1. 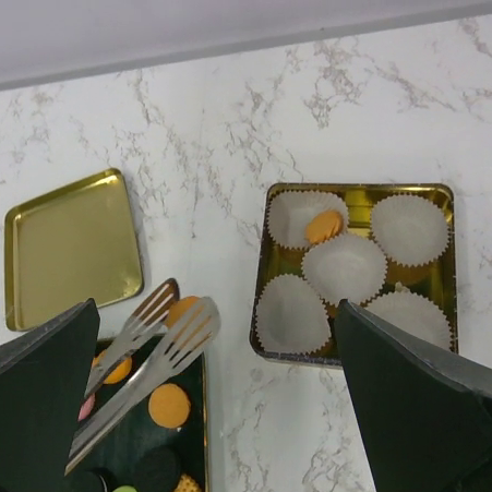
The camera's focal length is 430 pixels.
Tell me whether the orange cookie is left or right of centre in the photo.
Left.
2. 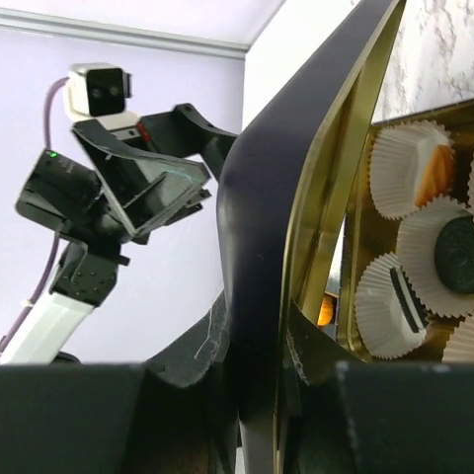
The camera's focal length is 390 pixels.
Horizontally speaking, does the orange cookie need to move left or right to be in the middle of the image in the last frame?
Left.
